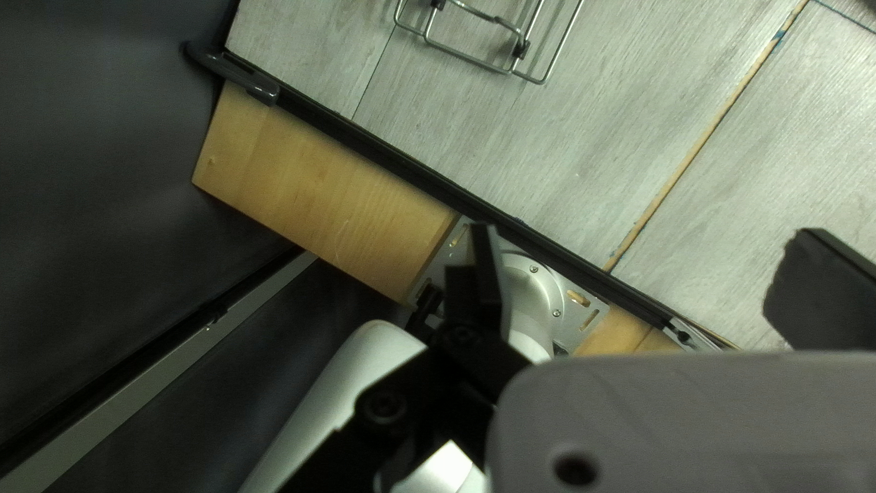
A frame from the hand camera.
How long is the wooden board at <275, 168>, measured along its longest visible side? Reply in plain English.
Answer: Roughly 28.9 cm.
